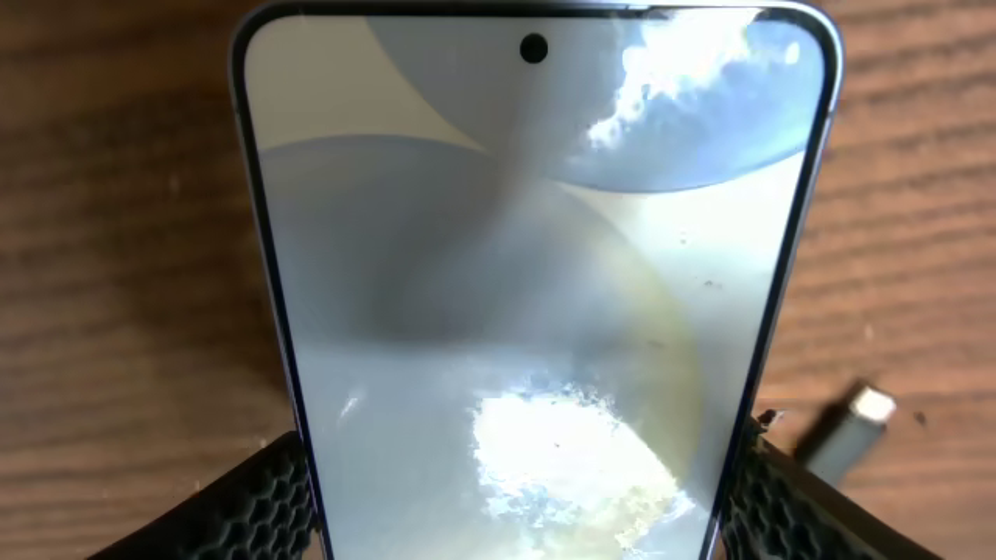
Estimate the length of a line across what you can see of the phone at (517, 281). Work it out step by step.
Actual size ≈ 7.5 cm
Edges: (270, 282), (785, 280)
Size in the image = sqrt((785 - 270)^2 + (282 - 280)^2) = 515 px
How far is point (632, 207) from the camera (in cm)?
6.9
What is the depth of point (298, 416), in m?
0.085
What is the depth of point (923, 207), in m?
0.098
